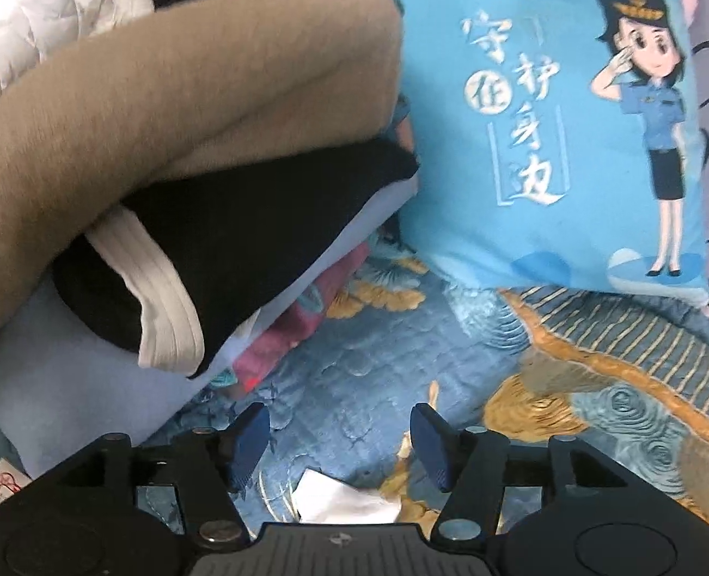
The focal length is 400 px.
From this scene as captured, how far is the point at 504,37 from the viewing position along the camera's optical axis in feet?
0.919

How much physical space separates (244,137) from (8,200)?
0.132m

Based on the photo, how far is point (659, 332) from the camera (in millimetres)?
306

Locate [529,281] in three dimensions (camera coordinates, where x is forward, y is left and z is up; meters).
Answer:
(0.346, -0.159, 0.008)

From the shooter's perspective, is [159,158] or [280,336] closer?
[159,158]

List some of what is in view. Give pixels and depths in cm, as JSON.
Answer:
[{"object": "blue cartoon-print pillow", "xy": [558, 118], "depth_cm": 28.6}, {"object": "white ribbed cuff", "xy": [163, 298], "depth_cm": 17.3}, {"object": "tan garment", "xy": [134, 139], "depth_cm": 16.2}, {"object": "blue patterned quilt", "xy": [368, 374], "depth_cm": 28.5}, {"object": "crumpled white tissue", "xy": [346, 502], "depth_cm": 21.6}]

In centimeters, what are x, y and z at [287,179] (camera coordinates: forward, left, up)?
(23.7, 4.0, 6.6)

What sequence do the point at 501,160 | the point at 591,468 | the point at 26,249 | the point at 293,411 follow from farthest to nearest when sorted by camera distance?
1. the point at 501,160
2. the point at 293,411
3. the point at 26,249
4. the point at 591,468

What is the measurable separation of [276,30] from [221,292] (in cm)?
14.8

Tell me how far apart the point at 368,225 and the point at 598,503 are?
0.843 feet

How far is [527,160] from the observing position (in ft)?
0.980

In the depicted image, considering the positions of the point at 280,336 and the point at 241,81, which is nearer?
the point at 241,81

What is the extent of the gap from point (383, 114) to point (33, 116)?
0.741 ft

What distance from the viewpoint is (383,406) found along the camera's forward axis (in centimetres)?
27.3

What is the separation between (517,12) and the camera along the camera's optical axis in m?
0.274

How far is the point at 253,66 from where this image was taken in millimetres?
188

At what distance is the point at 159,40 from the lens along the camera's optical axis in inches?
6.43

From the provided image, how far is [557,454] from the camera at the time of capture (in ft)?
0.254
